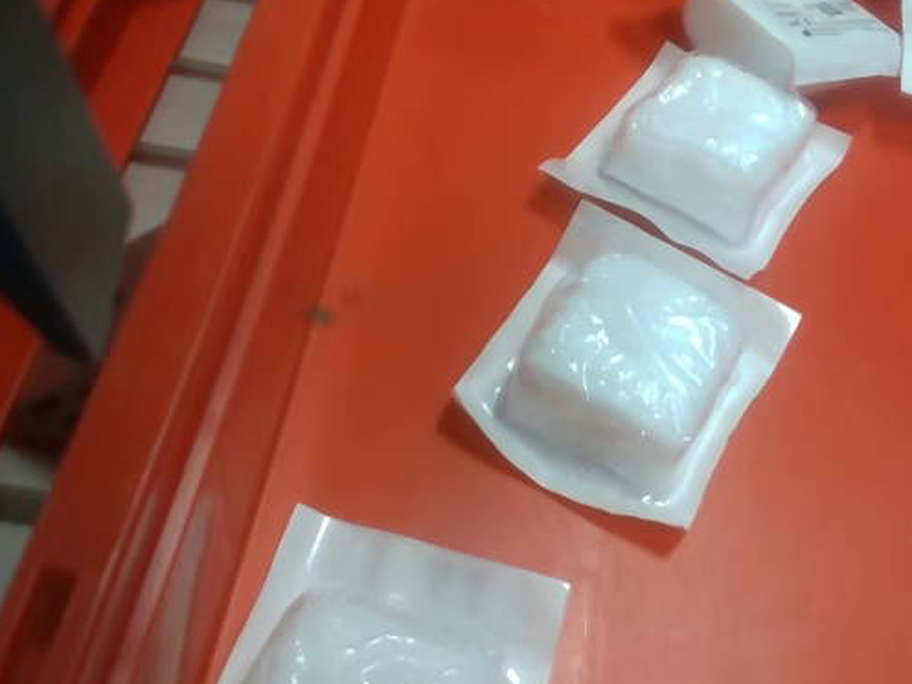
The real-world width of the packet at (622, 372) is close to 6.7 cm.
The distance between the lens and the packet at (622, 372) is 27.9 cm.
